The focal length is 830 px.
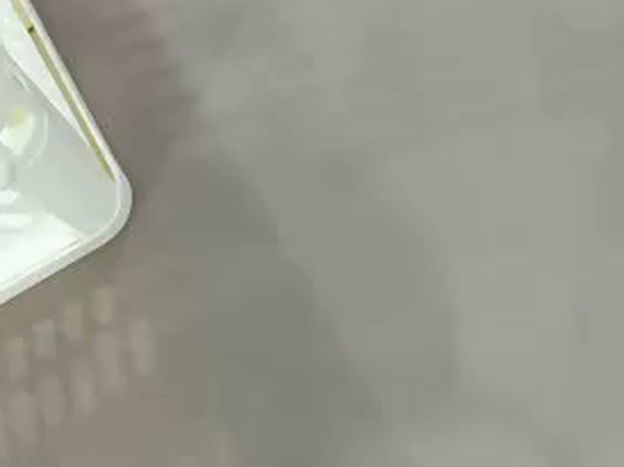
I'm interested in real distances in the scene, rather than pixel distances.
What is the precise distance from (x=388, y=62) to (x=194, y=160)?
0.071m

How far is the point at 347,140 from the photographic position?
0.866ft

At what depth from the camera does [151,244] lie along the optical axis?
25.9 cm

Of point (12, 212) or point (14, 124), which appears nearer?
point (14, 124)

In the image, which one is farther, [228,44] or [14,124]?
[228,44]

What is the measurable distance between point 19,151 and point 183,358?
101 millimetres

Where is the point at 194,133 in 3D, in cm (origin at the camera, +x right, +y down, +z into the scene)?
(-3.8, -3.3, 26.6)

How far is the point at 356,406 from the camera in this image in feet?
0.815

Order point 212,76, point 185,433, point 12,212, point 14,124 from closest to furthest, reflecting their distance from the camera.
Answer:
point 14,124
point 12,212
point 185,433
point 212,76

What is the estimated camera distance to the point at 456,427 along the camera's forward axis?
0.247m

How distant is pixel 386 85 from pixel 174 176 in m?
0.075

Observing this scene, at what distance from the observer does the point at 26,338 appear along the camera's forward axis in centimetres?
25.4

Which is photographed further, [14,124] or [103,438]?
[103,438]

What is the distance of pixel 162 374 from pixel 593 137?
0.522ft

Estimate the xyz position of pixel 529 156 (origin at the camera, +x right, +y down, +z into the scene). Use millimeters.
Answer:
(71, -25, 262)

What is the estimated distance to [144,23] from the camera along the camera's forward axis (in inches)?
10.76

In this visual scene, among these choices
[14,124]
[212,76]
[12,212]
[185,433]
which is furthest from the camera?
[212,76]

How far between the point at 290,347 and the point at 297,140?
0.066m

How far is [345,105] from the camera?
0.266 metres

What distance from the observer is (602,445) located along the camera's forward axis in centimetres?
24.4

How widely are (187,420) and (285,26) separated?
0.133 metres

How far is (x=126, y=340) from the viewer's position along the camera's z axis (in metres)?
0.254

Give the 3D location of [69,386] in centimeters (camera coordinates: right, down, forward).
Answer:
(-7.7, 4.8, 25.1)
